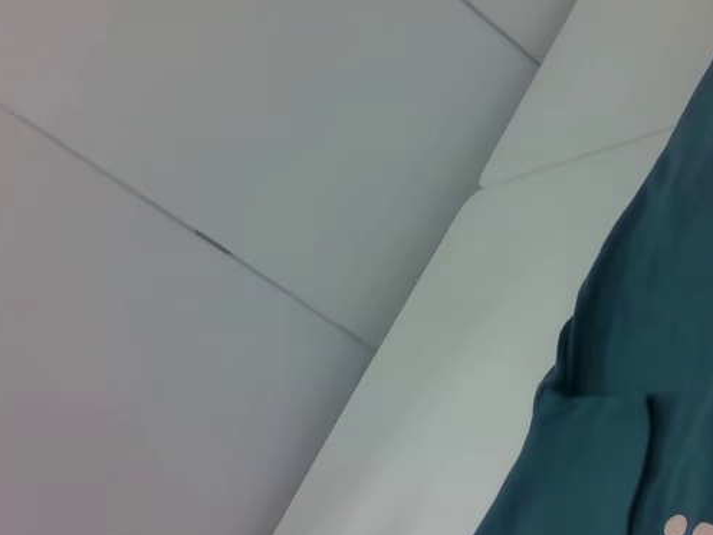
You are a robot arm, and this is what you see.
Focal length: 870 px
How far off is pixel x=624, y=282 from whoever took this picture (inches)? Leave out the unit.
22.5
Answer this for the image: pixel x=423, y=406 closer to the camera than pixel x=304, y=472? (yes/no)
yes
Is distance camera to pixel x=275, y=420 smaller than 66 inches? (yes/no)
yes
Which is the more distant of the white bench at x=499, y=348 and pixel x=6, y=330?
pixel x=6, y=330
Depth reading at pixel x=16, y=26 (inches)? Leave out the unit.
34.5
